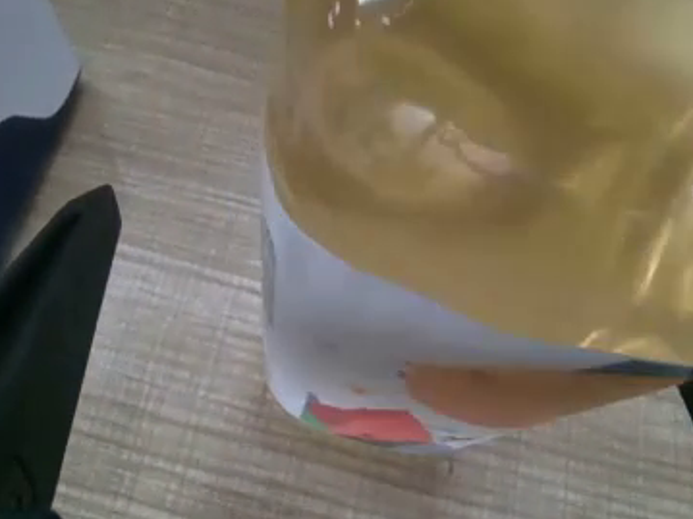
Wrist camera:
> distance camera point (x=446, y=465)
~177 mm.
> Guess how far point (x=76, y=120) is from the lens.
~198 mm.
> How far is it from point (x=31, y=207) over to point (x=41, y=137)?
~21 mm.
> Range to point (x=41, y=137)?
~185 mm.
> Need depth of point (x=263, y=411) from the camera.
~175 mm.
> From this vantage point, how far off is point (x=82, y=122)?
~198 mm.
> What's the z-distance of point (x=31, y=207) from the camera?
~186 mm.
